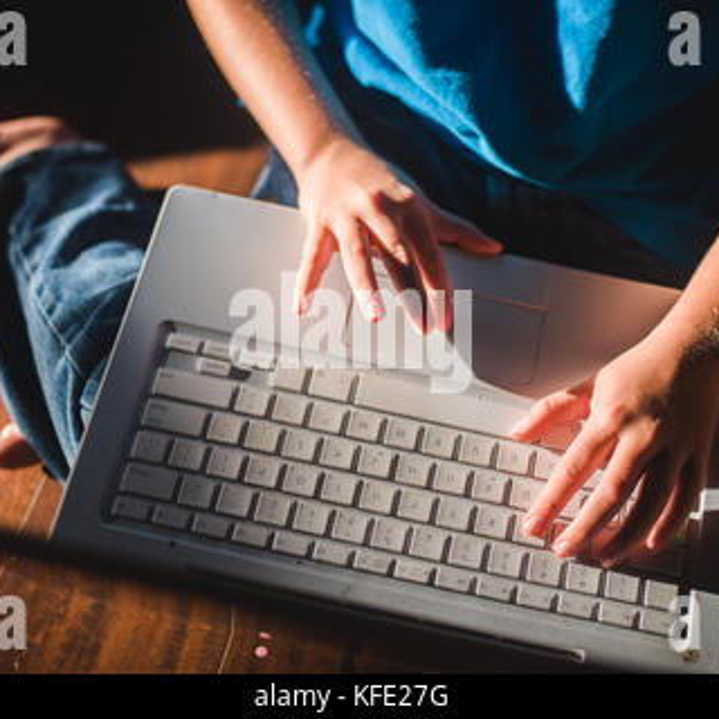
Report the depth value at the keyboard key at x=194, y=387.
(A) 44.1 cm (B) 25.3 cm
A

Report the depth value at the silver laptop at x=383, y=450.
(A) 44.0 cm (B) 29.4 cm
A

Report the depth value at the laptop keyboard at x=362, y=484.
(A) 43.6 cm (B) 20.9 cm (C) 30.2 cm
A

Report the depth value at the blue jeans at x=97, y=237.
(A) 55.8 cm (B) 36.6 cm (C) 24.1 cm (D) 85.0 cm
A

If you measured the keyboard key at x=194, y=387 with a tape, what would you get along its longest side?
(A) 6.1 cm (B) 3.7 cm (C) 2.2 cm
B

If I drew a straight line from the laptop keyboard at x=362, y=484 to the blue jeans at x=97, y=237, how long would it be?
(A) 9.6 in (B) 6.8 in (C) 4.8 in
A

